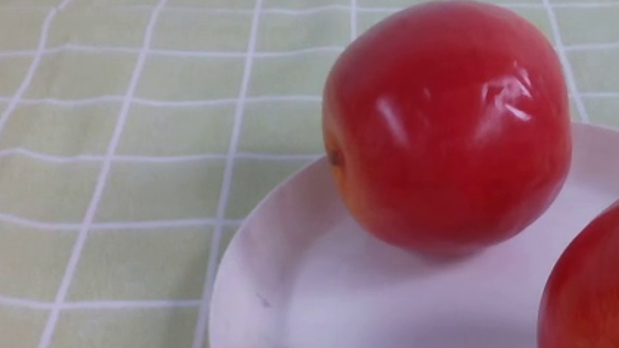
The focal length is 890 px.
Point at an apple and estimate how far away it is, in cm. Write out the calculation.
Location: (447, 109)
Opposite edges: (417, 4), (478, 249)
Size in pixels = √((478 - 417)² + (249 - 4)²) = 252 px
Real size ≈ 7.6 cm
Depth = focal length · real size / size in pixels = 890 · 7.6 / 252 = 26.8 cm
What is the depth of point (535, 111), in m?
0.251
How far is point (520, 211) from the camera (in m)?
0.269
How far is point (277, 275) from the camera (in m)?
0.297
